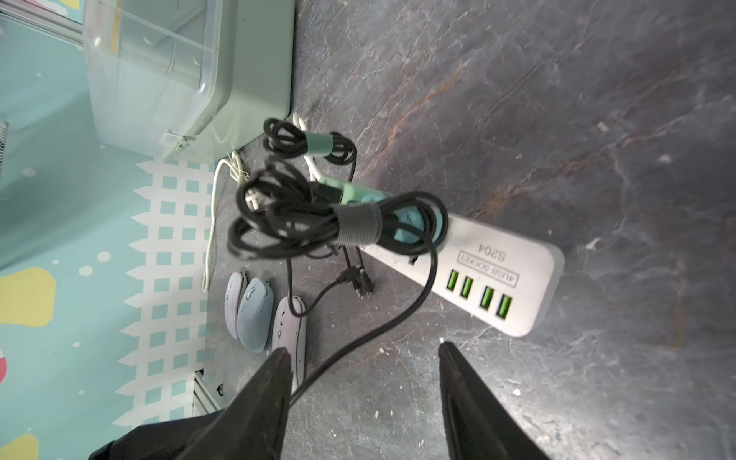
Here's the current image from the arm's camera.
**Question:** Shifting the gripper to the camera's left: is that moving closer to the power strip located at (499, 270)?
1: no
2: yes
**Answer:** 1

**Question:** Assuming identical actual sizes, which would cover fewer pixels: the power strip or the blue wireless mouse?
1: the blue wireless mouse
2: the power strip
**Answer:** 1

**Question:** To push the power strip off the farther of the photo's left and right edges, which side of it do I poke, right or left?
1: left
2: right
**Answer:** 2

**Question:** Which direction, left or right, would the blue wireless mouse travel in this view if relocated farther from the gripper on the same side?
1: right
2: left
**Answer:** 2

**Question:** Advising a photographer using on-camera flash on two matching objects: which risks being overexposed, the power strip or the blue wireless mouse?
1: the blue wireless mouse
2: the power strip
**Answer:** 2

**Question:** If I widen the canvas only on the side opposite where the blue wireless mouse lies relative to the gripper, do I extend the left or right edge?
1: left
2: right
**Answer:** 2

